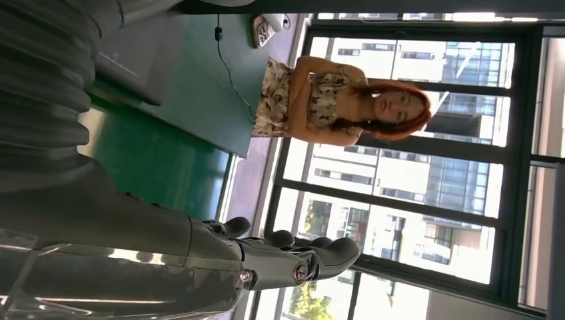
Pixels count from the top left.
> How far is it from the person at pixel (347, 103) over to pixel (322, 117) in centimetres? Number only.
11.1
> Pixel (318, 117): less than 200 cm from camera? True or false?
True.
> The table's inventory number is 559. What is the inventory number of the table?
The table's inventory number is 559.
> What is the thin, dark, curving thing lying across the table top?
A cable
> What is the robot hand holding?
Nothing, it's empty
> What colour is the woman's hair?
Reddish orange
